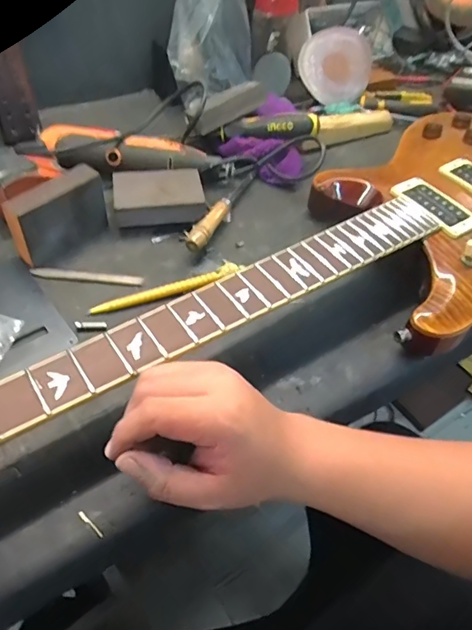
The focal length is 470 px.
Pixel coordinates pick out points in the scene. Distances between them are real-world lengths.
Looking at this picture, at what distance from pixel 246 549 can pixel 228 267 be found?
71.9 cm

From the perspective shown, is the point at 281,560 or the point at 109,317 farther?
the point at 281,560

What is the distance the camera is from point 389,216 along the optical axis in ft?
1.607

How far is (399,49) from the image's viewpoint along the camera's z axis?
0.835m

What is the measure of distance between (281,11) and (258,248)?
1.424 feet

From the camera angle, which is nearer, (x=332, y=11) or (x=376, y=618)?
(x=376, y=618)

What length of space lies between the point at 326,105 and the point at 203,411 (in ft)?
1.949

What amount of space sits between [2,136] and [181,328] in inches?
17.89

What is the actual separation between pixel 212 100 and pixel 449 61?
18.79 inches

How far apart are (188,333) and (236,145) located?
13.86 inches

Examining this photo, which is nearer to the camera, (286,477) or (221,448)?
(221,448)

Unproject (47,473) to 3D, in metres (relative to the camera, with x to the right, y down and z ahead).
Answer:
(-0.144, 0.121, 0.359)

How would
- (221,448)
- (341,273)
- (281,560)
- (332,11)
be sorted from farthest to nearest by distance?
(281,560), (332,11), (341,273), (221,448)

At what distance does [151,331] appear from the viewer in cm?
36.9

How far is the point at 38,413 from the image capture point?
0.319 metres

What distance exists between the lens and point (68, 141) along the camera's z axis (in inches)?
22.30

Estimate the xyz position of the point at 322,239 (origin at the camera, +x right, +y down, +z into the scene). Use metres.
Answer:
(0.084, -0.074, 0.459)

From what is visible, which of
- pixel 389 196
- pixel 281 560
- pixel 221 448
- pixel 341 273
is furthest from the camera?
pixel 281 560

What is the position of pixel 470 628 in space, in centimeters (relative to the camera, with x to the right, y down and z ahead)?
(22.4, 29.9, 44.9)

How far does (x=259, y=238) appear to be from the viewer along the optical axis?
1.794 feet

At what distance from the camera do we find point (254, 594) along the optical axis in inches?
37.60

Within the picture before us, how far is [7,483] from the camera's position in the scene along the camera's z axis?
34.8 cm

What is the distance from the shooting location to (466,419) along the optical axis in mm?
1304
